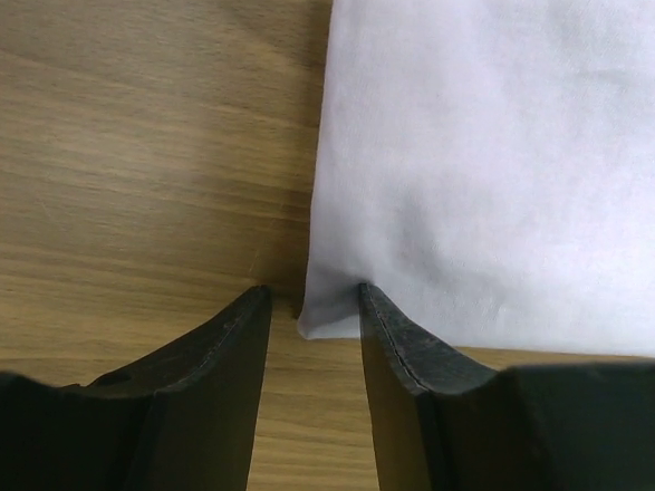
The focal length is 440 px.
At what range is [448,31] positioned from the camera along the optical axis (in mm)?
119

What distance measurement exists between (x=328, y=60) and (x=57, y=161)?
3.24 inches

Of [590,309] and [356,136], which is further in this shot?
[590,309]

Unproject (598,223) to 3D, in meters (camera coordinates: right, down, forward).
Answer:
(0.096, -0.008, 0.152)

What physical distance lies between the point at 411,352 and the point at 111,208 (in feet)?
0.33

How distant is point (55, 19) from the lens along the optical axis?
0.11 meters

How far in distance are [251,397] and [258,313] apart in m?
0.02

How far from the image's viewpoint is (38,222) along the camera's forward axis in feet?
0.43

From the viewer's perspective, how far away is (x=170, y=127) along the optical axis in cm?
12.4

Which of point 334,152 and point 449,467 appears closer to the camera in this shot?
point 449,467

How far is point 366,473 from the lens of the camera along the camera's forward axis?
200 mm

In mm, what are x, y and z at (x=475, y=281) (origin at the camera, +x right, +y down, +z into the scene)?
(53, 13, 157)

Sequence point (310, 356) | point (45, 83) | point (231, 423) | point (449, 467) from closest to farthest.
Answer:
point (449, 467)
point (231, 423)
point (45, 83)
point (310, 356)

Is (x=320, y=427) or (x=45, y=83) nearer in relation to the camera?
(x=45, y=83)

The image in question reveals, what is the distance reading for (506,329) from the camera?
0.17 meters

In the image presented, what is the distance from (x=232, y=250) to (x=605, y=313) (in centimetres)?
14.4

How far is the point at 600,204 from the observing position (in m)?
0.15

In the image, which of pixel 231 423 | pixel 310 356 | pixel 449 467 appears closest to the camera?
pixel 449 467

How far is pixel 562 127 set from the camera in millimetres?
135

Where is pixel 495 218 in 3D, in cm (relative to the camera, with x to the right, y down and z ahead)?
(5.7, -0.9, 14.7)

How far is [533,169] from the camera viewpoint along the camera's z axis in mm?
140

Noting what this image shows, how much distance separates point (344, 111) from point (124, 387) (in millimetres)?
92

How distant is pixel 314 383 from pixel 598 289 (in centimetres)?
11.5
